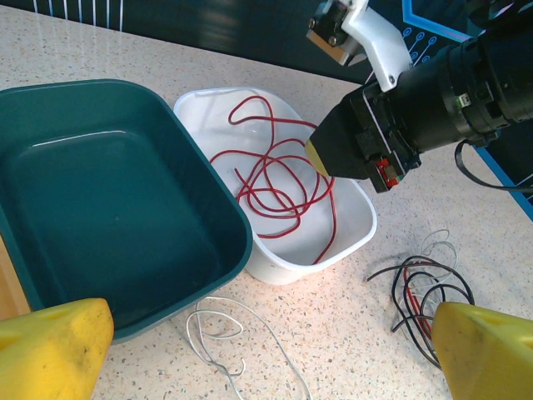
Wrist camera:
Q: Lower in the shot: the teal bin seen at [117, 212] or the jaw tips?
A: the jaw tips
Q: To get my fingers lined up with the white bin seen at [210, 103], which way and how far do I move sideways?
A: left by 76mm
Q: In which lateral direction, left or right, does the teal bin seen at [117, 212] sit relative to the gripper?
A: left
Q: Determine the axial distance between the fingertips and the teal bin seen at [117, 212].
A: ~203mm
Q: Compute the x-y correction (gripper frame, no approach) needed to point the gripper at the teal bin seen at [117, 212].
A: left by 149mm, down by 81mm
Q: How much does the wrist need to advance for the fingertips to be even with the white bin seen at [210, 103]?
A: ~337mm
